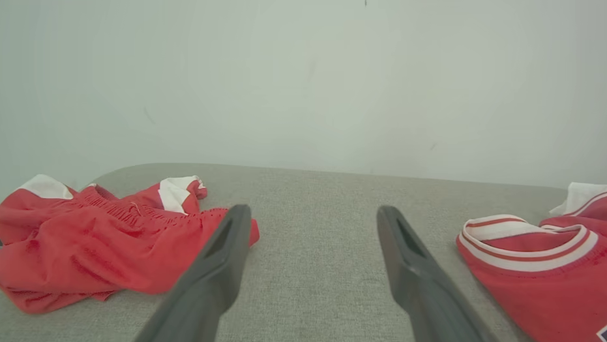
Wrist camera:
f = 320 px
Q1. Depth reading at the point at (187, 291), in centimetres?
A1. approx. 7.2 centimetres

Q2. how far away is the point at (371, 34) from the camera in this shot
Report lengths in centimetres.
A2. approx. 59.2 centimetres

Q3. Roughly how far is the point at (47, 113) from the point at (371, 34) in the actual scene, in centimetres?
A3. approx. 66.3 centimetres

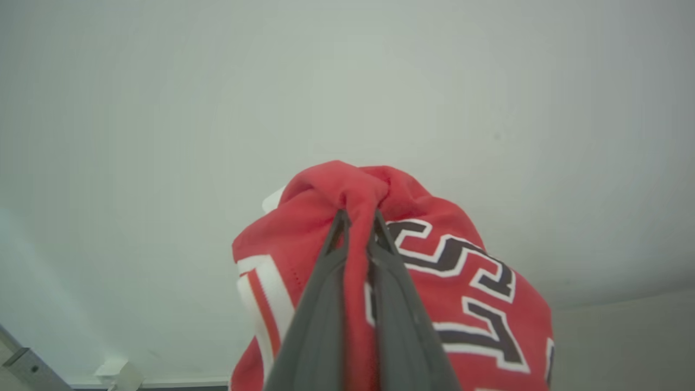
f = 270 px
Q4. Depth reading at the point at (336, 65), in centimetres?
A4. approx. 39.0 centimetres

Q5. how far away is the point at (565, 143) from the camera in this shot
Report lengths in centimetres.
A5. approx. 41.6 centimetres

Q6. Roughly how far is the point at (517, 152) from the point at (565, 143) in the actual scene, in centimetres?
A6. approx. 7.8 centimetres

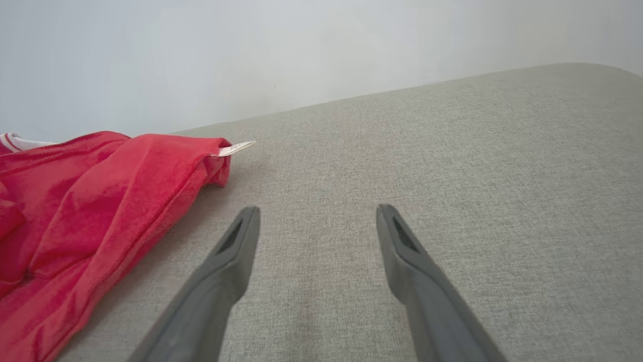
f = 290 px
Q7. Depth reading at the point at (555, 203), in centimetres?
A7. approx. 17.2 centimetres

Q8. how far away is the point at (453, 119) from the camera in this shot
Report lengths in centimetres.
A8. approx. 28.2 centimetres

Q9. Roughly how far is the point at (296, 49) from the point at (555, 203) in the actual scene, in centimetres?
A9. approx. 50.2 centimetres

